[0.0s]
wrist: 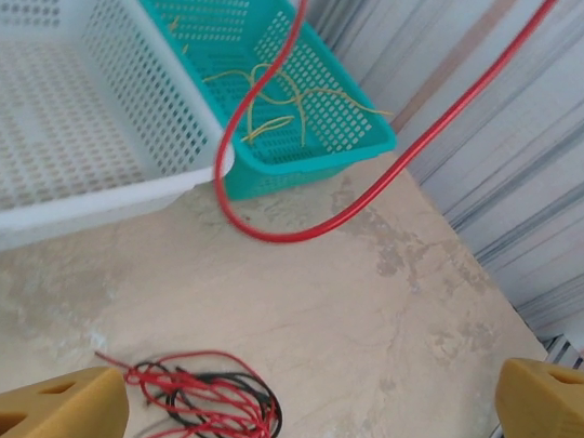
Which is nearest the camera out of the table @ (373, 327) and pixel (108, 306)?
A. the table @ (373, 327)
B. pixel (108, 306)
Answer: B
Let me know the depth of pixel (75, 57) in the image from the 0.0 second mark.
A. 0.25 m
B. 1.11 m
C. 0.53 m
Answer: C
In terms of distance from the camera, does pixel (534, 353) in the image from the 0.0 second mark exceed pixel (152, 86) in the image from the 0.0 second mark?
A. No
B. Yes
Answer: B
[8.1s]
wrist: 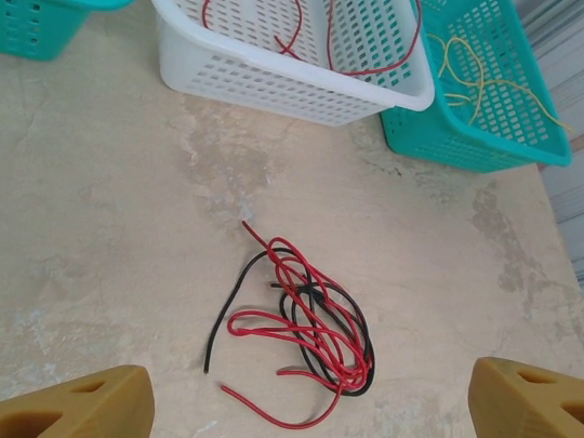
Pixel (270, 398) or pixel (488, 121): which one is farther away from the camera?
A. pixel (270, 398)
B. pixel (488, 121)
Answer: B
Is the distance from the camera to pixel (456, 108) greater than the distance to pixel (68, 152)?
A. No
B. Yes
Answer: B
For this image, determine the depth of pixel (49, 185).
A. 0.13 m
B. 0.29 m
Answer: B
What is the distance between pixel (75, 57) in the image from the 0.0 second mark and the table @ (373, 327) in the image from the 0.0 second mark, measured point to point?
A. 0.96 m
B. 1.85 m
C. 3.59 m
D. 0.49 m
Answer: D
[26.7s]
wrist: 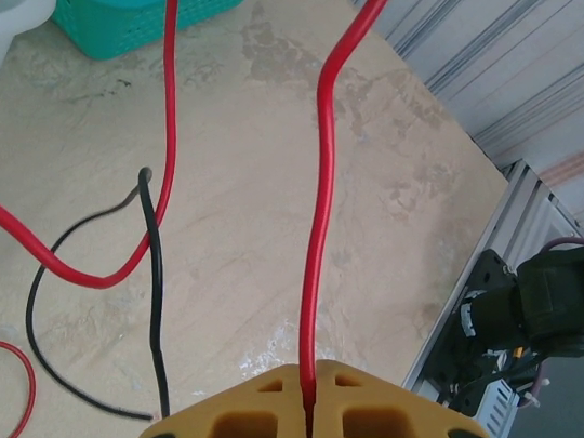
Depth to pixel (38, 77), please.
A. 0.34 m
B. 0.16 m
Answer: A
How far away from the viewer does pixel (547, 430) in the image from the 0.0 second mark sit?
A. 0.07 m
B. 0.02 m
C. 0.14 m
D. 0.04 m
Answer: A
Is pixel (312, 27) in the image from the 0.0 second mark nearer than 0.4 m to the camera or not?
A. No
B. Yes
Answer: A
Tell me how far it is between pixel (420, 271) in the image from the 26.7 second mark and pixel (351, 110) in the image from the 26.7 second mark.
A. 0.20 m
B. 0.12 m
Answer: A
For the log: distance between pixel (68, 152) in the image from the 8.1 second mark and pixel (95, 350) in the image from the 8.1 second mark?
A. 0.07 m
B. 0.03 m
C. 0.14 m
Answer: C
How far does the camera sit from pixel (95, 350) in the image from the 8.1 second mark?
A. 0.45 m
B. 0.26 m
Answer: B
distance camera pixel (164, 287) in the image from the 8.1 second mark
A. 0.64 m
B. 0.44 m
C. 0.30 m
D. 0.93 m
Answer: C
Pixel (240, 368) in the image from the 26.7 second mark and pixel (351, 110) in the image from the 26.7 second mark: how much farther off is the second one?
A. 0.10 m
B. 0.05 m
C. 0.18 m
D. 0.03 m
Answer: C
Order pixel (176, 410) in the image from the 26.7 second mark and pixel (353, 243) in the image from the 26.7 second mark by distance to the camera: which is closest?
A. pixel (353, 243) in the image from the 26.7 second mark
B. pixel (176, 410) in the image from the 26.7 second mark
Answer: B
